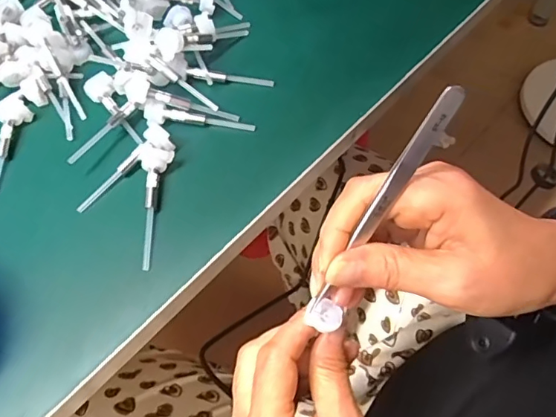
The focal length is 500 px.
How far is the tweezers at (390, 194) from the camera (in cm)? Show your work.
Edge pixels: (462, 88), (310, 313)
Actual size across the view ≈ 12.7 cm
Apparent size = sqrt((462 - 310)^2 + (313 - 88)^2) = 272 px
Depth = focal length * actual size / apparent size = 500 * 12.7 / 272 = 23.3 cm
